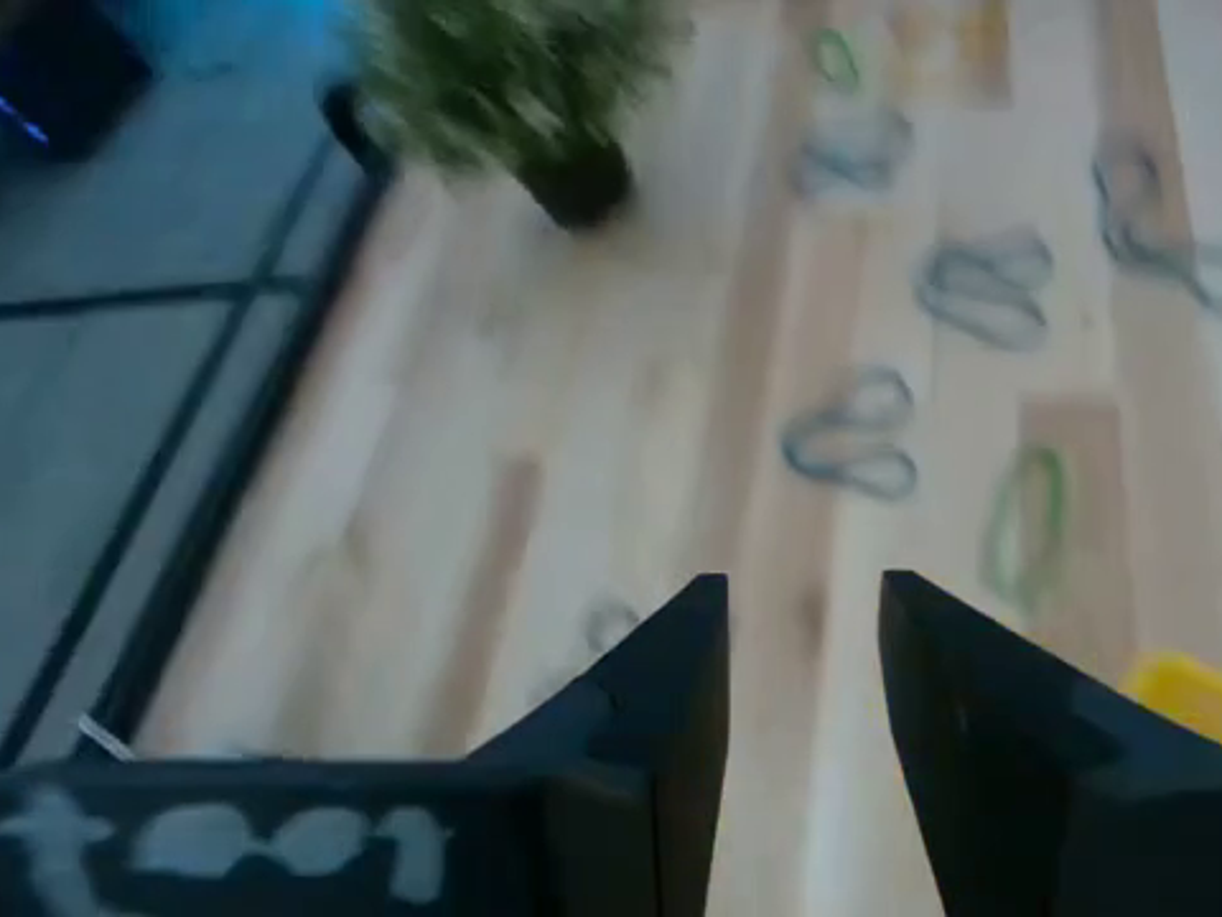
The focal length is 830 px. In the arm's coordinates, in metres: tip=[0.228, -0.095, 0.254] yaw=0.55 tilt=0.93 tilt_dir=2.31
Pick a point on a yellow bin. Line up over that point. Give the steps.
Yellow bin: at (1202, 699)
Where the gripper would land: (923, 859)
Gap right in the picture ~ 0.104 m
Gap up in the picture ~ 0.043 m
Picture right, in the arm's axes = (cos(yaw), sin(yaw)) = (cos(0.55), sin(0.55)) = (0.853, 0.523)
Picture up, in the arm's axes = (-sin(yaw), cos(yaw)) = (-0.523, 0.853)
Move = gap right * picture right + gap up * picture up = 0.104 * (0.853, 0.523) + 0.043 * (-0.523, 0.853) = (0.066, 0.091) m
Target = tip + move = (0.228, -0.095) + (0.066, 0.091) = (0.294, -0.004) m
Distance to move = sqrt(0.066**2 + 0.091**2) = 0.112 m
Lined up before moving (within 0.02 m)? 0.112 >= 0.02, so no
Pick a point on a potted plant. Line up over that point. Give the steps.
Potted plant: at (502, 85)
Where the gripper would land: (923, 859)
Gap right in the picture ~ -0.172 m
Gap up in the picture ~ 0.365 m
Picture right, in the arm's axes = (cos(yaw), sin(yaw)) = (cos(0.55), sin(0.55)) = (0.853, 0.523)
Picture up, in the arm's axes = (-sin(yaw), cos(yaw)) = (-0.523, 0.853)
Move = gap right * picture right + gap up * picture up = -0.172 * (0.853, 0.523) + 0.365 * (-0.523, 0.853) = (-0.338, 0.221) m
Target = tip + move = (0.228, -0.095) + (-0.338, 0.221) = (-0.110, 0.126) m
Distance to move = sqrt((-0.338)**2 + 0.221**2) = 0.404 m
Lined up before moving (within 0.02 m)? 0.404 >= 0.02, so no
